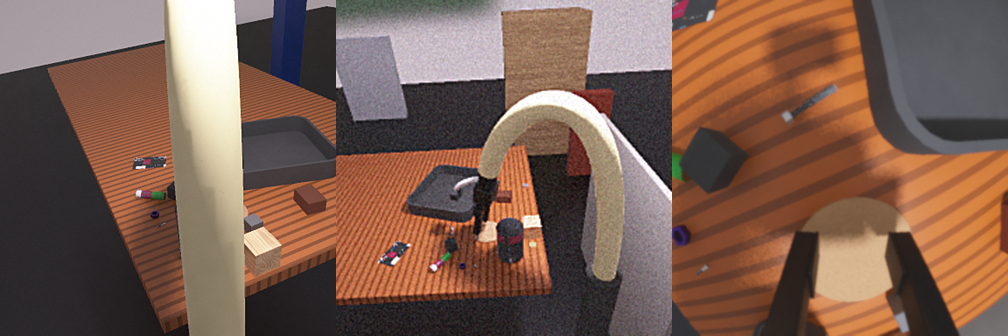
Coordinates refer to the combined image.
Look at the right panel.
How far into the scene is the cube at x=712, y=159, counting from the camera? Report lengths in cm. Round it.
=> 11 cm.
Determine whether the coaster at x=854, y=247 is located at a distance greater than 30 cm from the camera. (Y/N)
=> N.
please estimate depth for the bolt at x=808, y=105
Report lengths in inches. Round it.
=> 5 in.
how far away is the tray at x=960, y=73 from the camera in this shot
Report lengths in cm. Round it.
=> 14 cm.
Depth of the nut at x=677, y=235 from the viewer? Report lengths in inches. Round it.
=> 5 in.
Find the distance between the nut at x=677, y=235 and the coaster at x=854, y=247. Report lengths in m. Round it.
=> 0.15 m.
